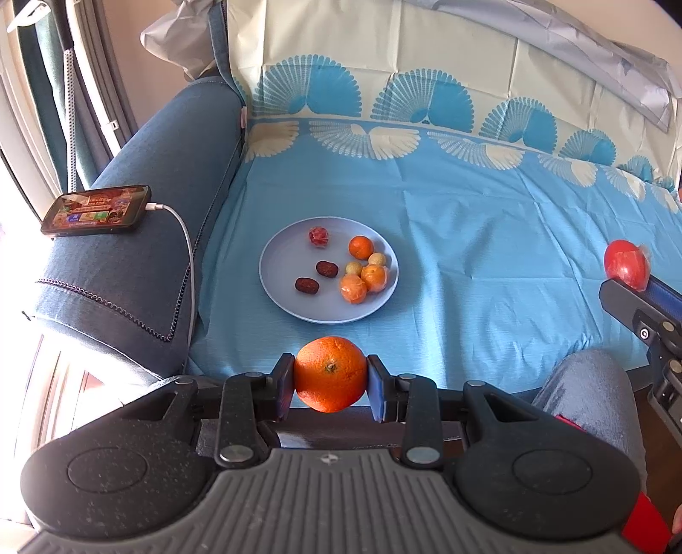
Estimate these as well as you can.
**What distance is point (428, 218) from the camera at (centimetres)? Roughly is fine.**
55 cm

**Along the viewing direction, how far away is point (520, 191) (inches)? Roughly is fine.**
24 in

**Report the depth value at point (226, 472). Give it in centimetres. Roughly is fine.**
5 cm

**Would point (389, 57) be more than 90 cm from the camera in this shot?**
no

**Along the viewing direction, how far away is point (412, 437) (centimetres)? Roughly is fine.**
7 cm

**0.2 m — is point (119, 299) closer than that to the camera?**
no

